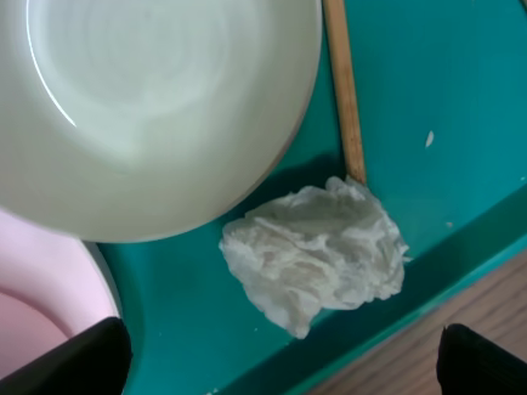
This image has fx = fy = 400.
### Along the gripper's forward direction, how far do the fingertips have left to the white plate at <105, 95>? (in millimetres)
78 mm

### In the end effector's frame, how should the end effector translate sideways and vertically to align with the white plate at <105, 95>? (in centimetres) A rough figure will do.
7 cm to the left, 4 cm up

